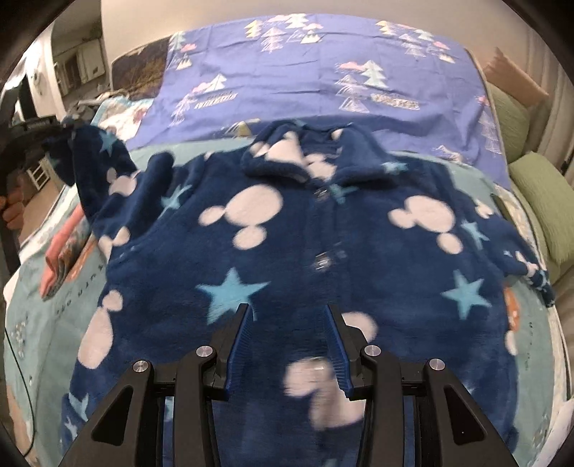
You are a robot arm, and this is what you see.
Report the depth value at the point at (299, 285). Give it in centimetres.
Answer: 16.3 cm
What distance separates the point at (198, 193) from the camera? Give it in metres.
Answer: 0.242 m
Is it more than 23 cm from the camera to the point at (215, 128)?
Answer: yes
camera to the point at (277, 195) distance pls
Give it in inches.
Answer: 9.2 in
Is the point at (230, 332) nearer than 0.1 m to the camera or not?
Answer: yes
